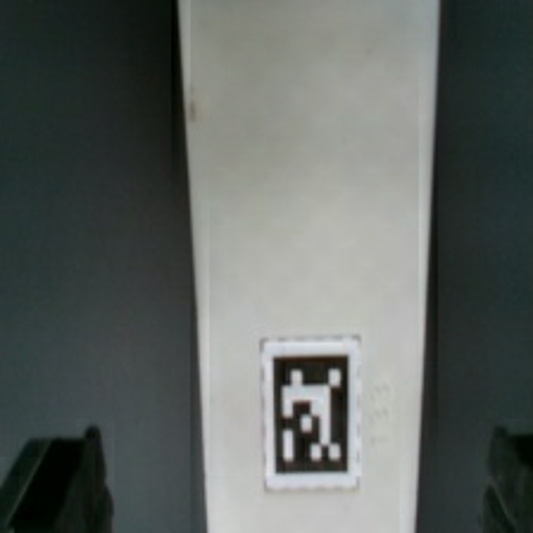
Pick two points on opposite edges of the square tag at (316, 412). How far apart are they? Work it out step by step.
Physical size ≈ 2.5 cm
Opposite edges: (265, 414), (358, 412)
Size in pixels = sqrt((358 - 265)^2 + (414 - 412)^2) = 93 px
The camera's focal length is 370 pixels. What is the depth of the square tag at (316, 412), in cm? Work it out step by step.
Distance = focal length * physical size / size in pixels = 370 * 2.5 / 93 = 9.9 cm
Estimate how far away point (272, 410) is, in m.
0.103
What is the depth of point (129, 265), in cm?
12.9
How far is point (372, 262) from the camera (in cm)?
9.7
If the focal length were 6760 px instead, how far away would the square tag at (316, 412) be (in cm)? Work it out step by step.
Distance = focal length * physical size / size in pixels = 6760 * 2.5 / 93 = 181.7 cm
